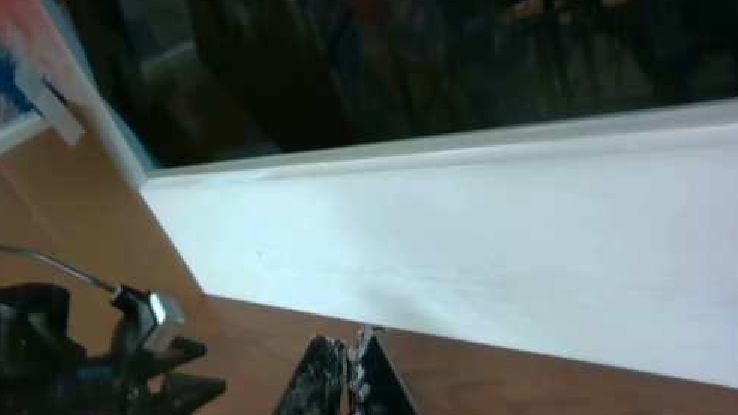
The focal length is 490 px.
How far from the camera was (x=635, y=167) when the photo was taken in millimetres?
562

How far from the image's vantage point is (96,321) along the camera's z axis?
1.13 meters

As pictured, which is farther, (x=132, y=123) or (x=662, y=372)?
(x=132, y=123)

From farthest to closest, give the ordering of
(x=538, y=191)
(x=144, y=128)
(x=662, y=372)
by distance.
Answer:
(x=144, y=128)
(x=662, y=372)
(x=538, y=191)

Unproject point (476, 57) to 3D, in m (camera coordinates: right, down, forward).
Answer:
(0.305, -0.427, 1.397)

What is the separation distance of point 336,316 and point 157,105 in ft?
2.38

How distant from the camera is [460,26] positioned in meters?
1.37

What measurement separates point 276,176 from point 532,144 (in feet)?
1.55

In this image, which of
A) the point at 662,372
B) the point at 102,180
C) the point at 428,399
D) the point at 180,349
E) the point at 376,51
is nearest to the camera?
the point at 180,349

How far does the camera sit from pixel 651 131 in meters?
0.54

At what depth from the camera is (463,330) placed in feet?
2.86

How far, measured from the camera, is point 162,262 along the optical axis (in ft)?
4.20

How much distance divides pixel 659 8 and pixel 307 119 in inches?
40.08

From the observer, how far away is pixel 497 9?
1.32 metres

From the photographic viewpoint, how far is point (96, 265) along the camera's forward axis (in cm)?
114.0

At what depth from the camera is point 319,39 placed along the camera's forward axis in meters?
1.68

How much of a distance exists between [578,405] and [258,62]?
1252mm

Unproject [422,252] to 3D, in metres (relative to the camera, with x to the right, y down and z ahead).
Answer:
(0.087, 0.073, 0.812)

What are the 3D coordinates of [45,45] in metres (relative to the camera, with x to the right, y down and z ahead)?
(-0.733, -0.367, 1.037)

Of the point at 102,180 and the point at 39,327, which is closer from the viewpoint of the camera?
the point at 39,327

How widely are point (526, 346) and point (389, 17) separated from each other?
4.640 ft

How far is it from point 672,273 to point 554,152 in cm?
20.6
